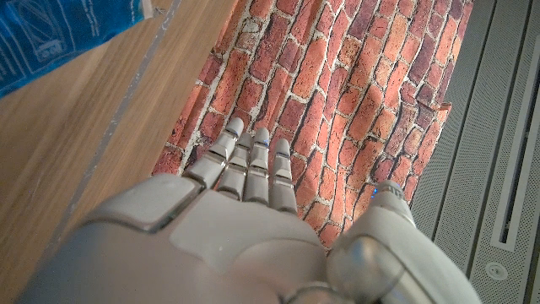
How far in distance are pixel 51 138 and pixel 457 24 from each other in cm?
119.8

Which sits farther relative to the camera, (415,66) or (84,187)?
(415,66)

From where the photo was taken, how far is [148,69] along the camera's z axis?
274mm

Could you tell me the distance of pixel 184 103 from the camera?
1.666 ft

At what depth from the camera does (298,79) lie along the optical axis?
574 millimetres

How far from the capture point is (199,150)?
561 millimetres

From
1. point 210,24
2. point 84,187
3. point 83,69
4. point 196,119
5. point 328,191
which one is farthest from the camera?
point 328,191

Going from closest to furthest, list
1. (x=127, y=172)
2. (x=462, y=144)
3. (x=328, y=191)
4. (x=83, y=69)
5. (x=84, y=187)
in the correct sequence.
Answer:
(x=83, y=69) < (x=84, y=187) < (x=127, y=172) < (x=328, y=191) < (x=462, y=144)

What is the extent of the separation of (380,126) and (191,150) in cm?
62.7

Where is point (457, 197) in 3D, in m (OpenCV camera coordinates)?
(1.133, 0.219, 1.150)

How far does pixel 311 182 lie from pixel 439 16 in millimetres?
794

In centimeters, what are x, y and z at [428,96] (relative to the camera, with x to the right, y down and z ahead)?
(58.7, -21.7, 70.9)

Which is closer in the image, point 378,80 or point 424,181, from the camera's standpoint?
point 378,80

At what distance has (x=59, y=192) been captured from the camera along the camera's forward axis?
21.0cm

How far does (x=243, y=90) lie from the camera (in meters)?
0.56

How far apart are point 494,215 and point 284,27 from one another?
1.40 metres

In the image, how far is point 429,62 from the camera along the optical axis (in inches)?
28.02

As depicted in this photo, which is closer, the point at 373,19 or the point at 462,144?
the point at 373,19

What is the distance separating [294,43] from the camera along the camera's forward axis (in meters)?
0.57

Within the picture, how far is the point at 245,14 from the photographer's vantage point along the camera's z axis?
0.56 m

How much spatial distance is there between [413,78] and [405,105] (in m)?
0.12

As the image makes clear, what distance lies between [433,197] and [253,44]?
56.26 inches

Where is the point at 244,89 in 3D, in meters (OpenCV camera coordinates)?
(-0.087, -0.190, 0.561)
